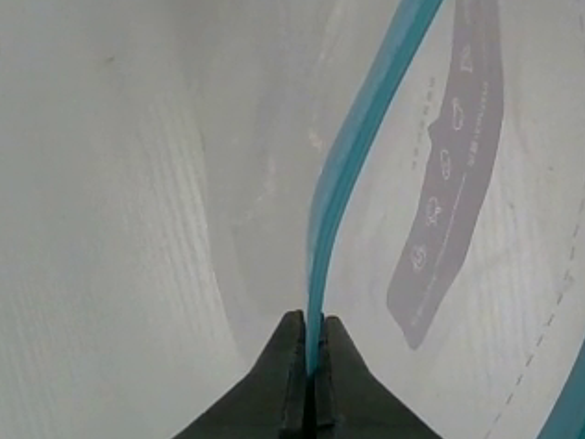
Q1. For the log: distance between point x=121, y=158 and point x=360, y=282 in cm?
A1. 11.2 centimetres.

Q2. What's the z-distance of point x=223, y=354 from the camera in cm?
A2. 31.8 centimetres.

Q3. Say the depth of point x=343, y=104. In cm, please.
A3. 28.8 centimetres.

Q4. What is the distance between the camera and point x=121, y=158 in cm?
A4. 30.2 centimetres.

Q5. distance camera point x=360, y=282
In cm, please.
A5. 30.4 centimetres.

